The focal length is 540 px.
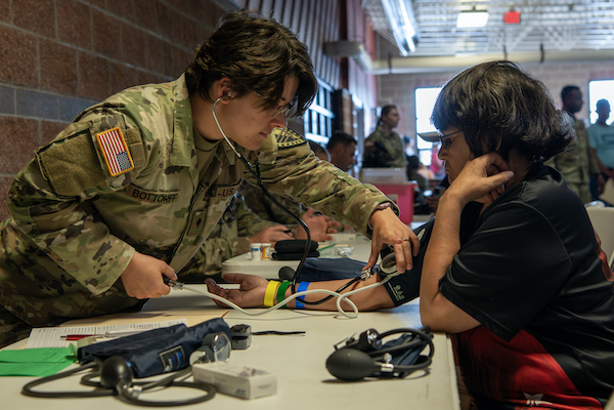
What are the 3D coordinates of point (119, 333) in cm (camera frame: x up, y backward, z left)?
(-25, -104, 36)

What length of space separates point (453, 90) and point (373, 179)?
2.72 m

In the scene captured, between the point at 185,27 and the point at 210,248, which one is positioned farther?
the point at 185,27

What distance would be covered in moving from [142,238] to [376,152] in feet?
18.8

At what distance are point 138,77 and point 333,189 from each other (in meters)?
1.66

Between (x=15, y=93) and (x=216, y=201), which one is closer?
(x=216, y=201)

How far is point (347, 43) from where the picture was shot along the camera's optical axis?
8.12 meters

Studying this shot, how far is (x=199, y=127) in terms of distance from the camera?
1.33 meters

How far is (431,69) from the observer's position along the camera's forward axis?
10867 millimetres

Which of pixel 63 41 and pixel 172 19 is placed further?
pixel 172 19

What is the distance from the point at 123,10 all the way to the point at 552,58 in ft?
31.7

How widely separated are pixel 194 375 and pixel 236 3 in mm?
3737

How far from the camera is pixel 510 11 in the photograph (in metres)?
8.87

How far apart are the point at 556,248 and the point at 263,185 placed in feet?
2.52

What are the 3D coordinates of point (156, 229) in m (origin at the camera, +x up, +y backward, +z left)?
(-0.06, -1.27, 0.36)

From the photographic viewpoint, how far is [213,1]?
12.1 ft

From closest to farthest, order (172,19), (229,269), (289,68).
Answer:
(289,68), (229,269), (172,19)

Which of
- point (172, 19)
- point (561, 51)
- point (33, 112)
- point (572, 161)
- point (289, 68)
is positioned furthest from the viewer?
point (561, 51)

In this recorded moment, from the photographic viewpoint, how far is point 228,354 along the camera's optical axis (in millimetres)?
901

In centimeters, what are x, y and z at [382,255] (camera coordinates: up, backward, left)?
(-12, -129, -18)

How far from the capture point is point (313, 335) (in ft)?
3.46

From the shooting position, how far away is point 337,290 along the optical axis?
4.33 ft

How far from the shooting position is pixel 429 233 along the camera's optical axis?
4.31 feet
